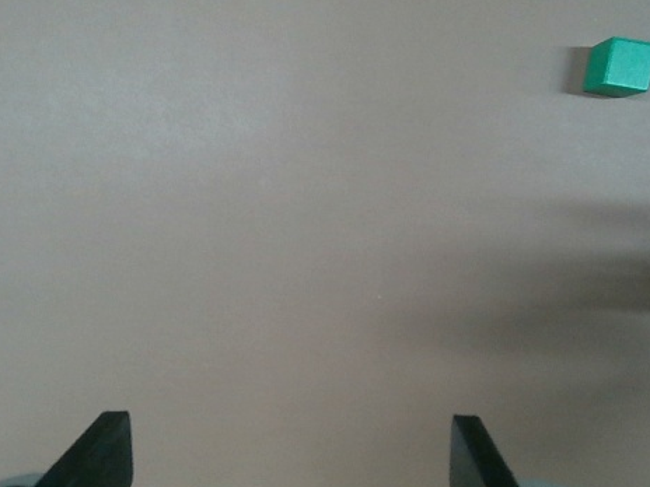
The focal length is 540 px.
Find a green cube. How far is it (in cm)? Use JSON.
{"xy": [619, 66], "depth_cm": 56.9}
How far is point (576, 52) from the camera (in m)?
0.607
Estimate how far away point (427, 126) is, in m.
0.621
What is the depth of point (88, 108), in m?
0.627
